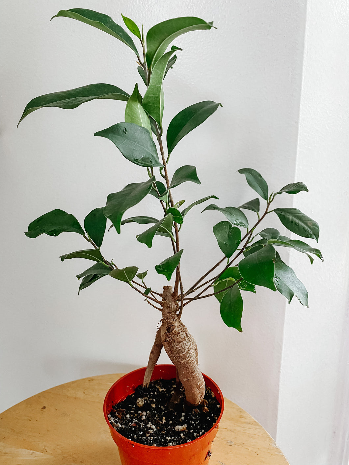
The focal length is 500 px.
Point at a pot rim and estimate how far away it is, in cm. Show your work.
Location: (160, 446)
Endpoints: (104, 415), (222, 414)
Size in pixels = sqrt((222 - 104)^2 + (415 - 414)^2) = 118 px
Real size: about 11.5 cm
Distance from the camera = focal length * real size / size in pixels = 500 * 11.5 / 118 = 48.7 cm
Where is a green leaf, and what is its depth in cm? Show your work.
Location: (75, 97)
Endpoints: (25, 107), (126, 92)
Size in pixels = sqrt((126 - 25)^2 + (107 - 92)^2) = 102 px
Real size: about 9.3 cm
Distance from the camera = focal length * real size / size in pixels = 500 * 9.3 / 102 = 45.6 cm
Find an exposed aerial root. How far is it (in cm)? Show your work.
Location: (153, 357)
Endpoints: (145, 386), (160, 326)
Size in pixels = sqrt((160 - 145)^2 + (386 - 326)^2) = 62 px
Real size: about 6.9 cm
Distance from the camera = focal length * real size / size in pixels = 500 * 6.9 / 62 = 55.6 cm
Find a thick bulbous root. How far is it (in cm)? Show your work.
Location: (177, 350)
Endpoints: (164, 287), (194, 405)
Size in pixels = sqrt((194 - 164)^2 + (405 - 287)^2) = 122 px
Real size: about 12.8 cm
Distance from the camera = focal length * real size / size in pixels = 500 * 12.8 / 122 = 52.5 cm
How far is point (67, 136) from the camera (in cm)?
66.3
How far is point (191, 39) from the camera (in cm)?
62.3
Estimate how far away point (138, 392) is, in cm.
58.7
